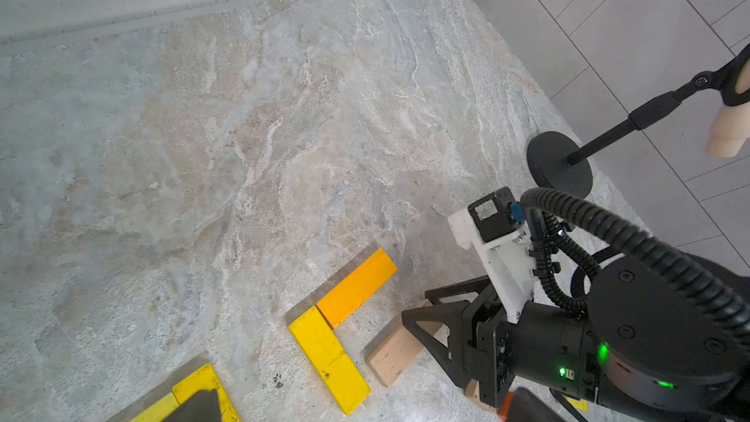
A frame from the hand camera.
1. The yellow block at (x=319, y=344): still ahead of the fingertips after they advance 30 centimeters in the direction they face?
no
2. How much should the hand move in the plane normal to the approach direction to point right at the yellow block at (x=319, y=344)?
left: 3.9 centimeters; down: 12.3 centimeters
